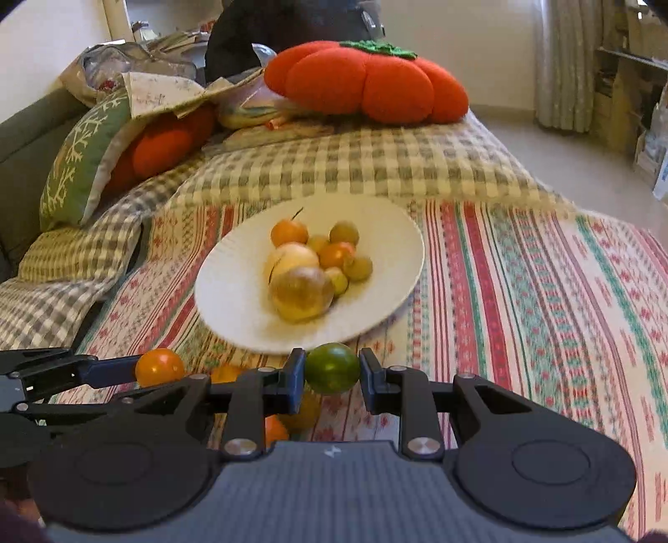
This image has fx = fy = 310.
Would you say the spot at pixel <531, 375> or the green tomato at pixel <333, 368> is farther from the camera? the spot at pixel <531, 375>
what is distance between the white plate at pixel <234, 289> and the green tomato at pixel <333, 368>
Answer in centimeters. 18.8 centimeters
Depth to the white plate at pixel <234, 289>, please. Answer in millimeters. 289 millimeters
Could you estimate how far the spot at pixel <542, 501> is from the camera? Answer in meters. 0.033 meters
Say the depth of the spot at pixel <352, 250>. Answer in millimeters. 286 millimeters
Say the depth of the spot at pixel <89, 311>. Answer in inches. 13.4 inches
